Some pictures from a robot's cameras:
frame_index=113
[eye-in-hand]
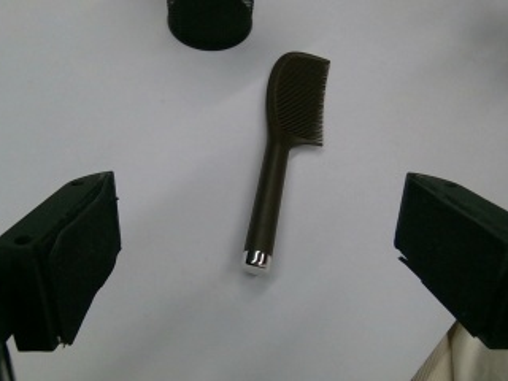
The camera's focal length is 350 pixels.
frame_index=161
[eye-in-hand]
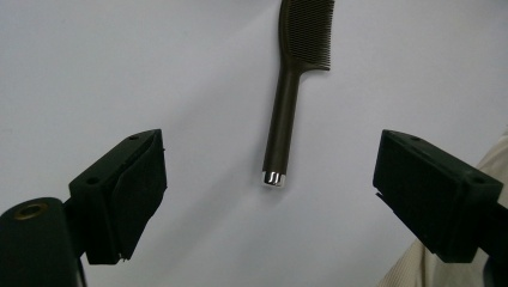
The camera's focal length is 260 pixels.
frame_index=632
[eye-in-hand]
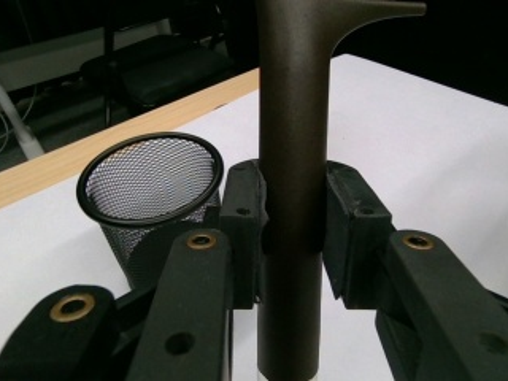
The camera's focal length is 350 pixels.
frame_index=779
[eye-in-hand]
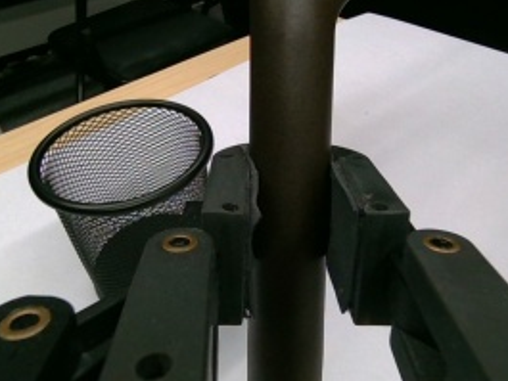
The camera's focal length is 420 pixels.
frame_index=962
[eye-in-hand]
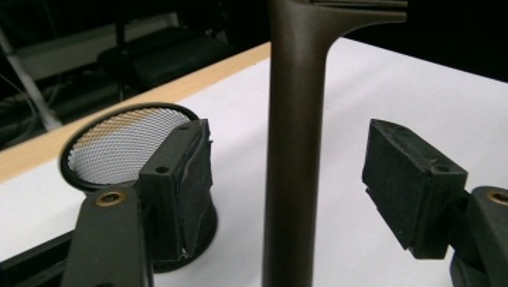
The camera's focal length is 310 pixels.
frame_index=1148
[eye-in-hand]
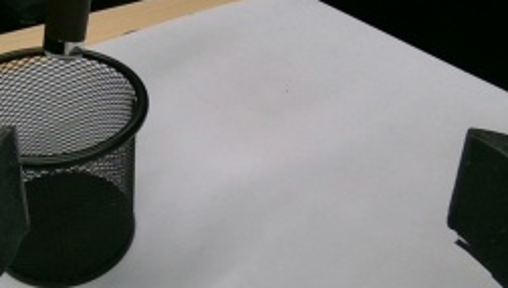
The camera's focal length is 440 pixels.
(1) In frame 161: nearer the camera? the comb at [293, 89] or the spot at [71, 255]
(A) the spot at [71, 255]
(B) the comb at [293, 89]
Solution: (A)
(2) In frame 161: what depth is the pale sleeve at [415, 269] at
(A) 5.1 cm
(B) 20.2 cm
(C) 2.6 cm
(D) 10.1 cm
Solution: (B)
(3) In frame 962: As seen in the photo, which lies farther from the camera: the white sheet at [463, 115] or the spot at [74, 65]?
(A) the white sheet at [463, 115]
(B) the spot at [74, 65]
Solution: (B)
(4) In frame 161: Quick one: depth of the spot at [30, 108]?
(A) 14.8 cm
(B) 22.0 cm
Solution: (B)
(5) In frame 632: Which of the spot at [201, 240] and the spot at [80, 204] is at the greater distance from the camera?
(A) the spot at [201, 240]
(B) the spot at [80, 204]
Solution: (B)
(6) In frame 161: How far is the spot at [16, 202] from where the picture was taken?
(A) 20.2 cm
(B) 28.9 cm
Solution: (A)
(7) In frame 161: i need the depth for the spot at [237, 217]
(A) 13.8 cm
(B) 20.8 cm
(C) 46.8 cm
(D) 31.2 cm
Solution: (B)
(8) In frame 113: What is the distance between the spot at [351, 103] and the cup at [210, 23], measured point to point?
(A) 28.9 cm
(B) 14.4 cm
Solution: (B)
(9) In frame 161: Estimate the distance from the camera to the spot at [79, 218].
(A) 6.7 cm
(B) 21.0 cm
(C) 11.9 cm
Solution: (A)
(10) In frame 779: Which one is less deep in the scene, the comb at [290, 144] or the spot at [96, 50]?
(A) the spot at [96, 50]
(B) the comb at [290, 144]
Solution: (B)
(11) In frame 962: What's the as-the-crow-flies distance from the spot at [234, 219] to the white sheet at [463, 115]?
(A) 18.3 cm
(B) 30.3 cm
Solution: (B)
